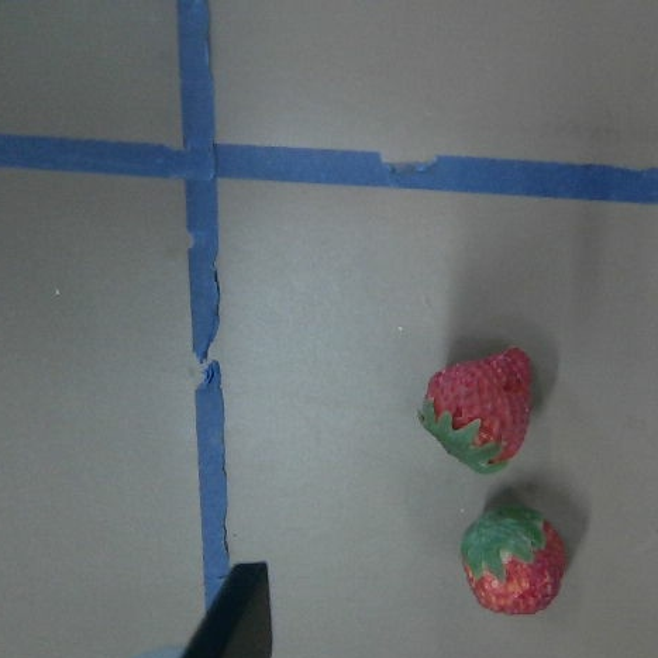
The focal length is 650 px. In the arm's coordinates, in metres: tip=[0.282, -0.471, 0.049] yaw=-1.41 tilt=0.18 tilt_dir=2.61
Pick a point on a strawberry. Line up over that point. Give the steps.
Strawberry: at (475, 409)
Where the gripper would land: (471, 475)
Gap right in the image ≈ 0.002 m
Gap up in the image ≈ 0.033 m
Image right, in the arm's axes = (cos(yaw), sin(yaw)) = (cos(-1.41), sin(-1.41)) = (0.160, -0.987)
Image up, in the arm's axes = (-sin(yaw), cos(yaw)) = (0.987, 0.160)
Move = gap right × image right + gap up × image up = 0.002 × (0.160, -0.987) + 0.033 × (0.987, 0.160) = (0.033, 0.003) m
Goal = tip + move = (0.282, -0.471) + (0.033, 0.003) = (0.315, -0.468) m
Length of the move = √(0.033² + 0.003²) = 0.033 m
Lined up already (within 0.02 m)? 0.033 ≥ 0.02, so no
